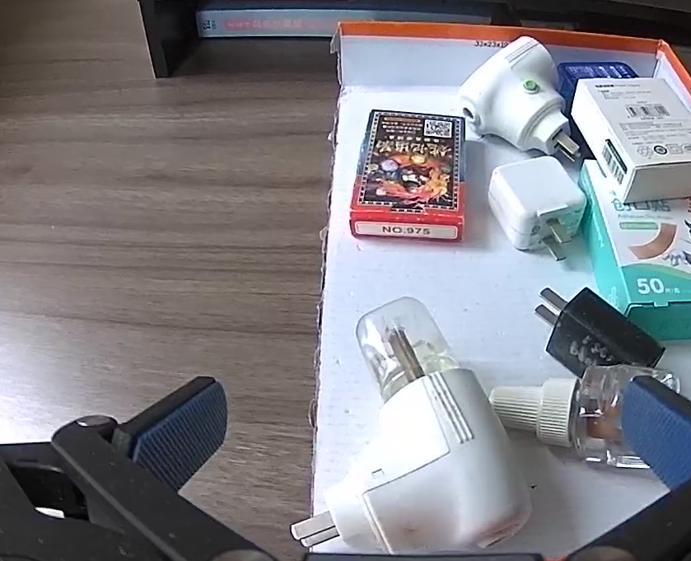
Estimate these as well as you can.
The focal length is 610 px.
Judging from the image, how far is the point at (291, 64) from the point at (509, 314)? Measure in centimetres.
Around 26.1 cm.
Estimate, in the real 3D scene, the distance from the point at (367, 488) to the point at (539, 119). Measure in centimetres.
Around 23.3 cm.
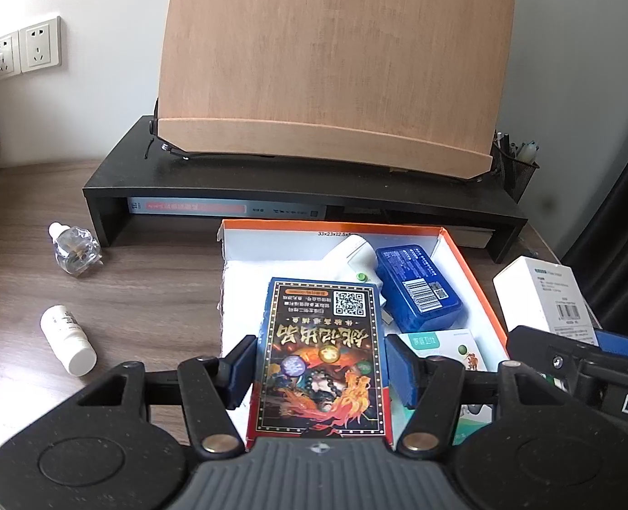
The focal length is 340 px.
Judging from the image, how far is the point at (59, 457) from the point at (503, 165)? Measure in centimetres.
Around 57.8 cm.
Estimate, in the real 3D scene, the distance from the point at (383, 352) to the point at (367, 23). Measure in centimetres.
Around 31.9 cm.
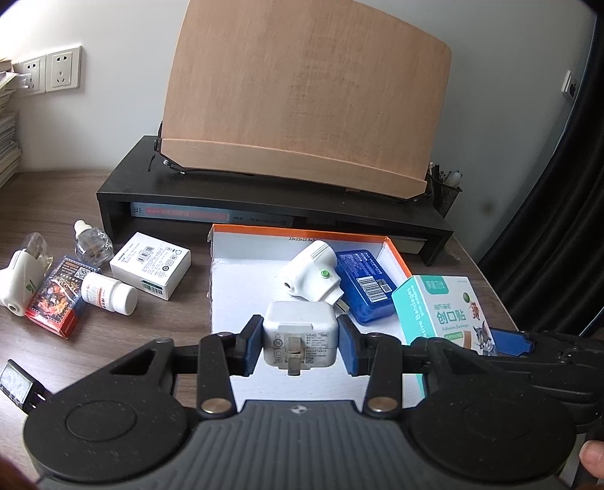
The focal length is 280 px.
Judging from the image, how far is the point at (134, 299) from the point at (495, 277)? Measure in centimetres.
Around 91.2 cm.
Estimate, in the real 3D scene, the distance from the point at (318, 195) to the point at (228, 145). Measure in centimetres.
Around 12.9 cm.
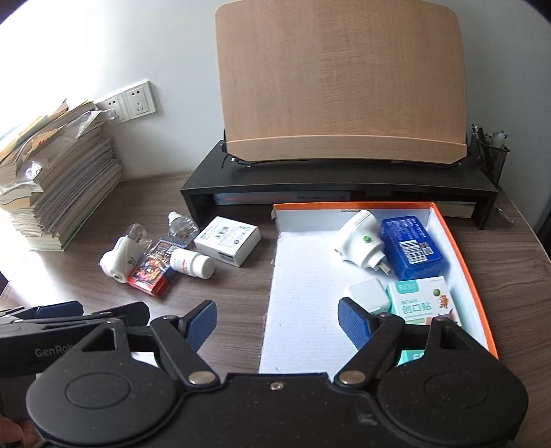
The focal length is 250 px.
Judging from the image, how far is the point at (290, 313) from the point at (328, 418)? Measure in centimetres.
Around 23.8 cm.
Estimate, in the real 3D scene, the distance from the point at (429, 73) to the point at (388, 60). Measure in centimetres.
Around 6.6 cm.
